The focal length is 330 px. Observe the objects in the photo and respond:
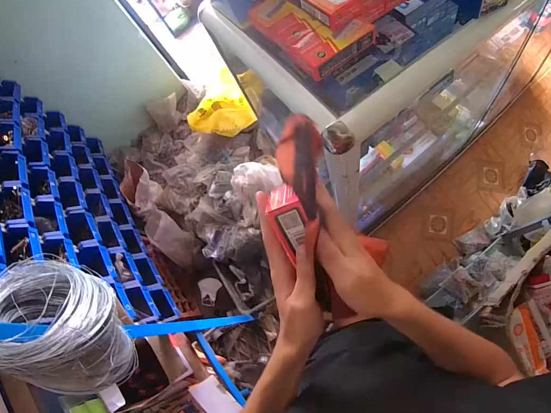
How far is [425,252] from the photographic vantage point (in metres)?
1.387

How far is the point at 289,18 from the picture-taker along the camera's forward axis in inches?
16.05

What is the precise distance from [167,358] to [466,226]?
4.348ft

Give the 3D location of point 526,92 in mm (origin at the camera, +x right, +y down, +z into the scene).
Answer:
(1399, -625, 1358)

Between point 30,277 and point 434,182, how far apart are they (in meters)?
1.573

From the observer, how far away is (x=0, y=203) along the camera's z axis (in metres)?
0.737

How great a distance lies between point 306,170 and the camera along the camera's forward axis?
291 mm

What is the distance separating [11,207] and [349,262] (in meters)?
0.986

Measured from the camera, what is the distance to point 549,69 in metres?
1.340

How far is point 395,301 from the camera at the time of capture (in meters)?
0.307

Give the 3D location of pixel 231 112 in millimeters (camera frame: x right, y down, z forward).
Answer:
(-205, -432, 1464)

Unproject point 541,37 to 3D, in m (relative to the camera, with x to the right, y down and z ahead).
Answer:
(1.636, -1.029, 1.316)

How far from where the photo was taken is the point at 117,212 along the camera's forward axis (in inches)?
51.78

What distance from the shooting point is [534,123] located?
131.4 centimetres

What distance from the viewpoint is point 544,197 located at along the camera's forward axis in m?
0.986

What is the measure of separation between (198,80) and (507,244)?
1774mm
